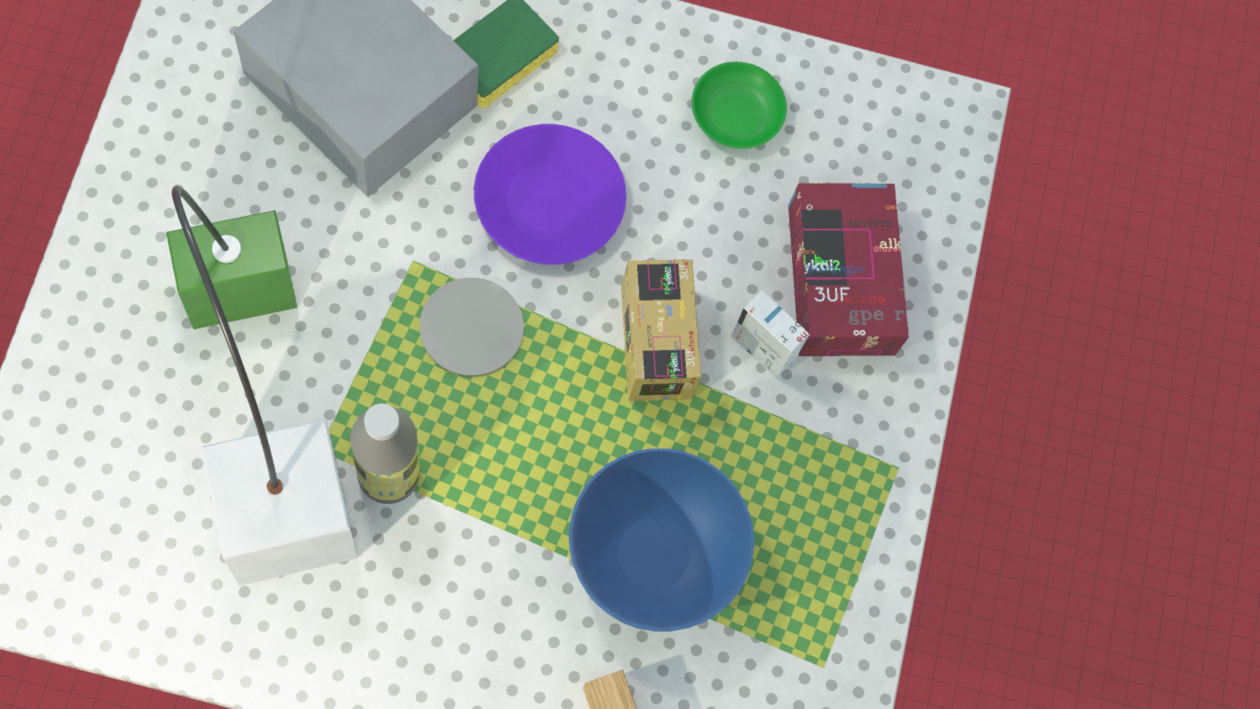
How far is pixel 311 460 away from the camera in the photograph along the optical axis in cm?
158.8

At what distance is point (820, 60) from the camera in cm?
191.4

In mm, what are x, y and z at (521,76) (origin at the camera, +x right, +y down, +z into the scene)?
(-114, -293, 1860)

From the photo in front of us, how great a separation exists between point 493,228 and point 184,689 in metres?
0.54

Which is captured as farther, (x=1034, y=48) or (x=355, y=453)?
(x=1034, y=48)

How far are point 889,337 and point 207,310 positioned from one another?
67.0cm

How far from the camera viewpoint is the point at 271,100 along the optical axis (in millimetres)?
1832

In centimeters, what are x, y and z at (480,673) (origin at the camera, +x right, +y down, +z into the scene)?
(-14.2, 30.2, 167.3)

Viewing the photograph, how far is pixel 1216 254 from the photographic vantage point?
109.78 inches

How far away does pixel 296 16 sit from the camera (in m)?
1.77

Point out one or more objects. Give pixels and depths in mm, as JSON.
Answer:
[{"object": "sponge", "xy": [507, 48], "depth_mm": 1846}]

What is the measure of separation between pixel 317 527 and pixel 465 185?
17.01 inches

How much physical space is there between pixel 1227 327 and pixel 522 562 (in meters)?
1.49

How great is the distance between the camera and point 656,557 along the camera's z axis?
1720 millimetres

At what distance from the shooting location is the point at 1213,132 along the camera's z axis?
9.372 feet

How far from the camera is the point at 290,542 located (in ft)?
5.13

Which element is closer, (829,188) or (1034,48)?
(829,188)

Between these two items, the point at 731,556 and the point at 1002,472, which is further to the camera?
the point at 1002,472
